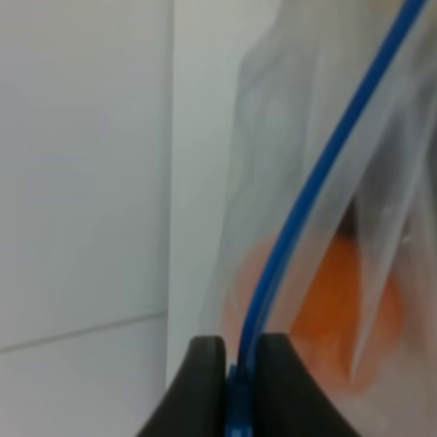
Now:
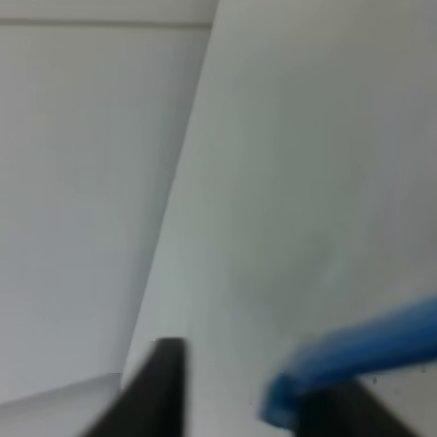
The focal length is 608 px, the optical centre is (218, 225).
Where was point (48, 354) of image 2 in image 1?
out of view
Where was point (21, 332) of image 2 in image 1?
out of view
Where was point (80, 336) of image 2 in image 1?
out of view
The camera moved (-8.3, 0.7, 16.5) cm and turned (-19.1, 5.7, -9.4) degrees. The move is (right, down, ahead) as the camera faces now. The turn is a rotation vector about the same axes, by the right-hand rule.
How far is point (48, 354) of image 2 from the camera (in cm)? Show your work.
Same point in image 1: out of view, so can't triangulate
Depth by eye ≈ 56.8 cm
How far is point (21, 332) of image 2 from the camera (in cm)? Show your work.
Same point in image 1: out of view, so can't triangulate
Depth by eye ≈ 53.2 cm
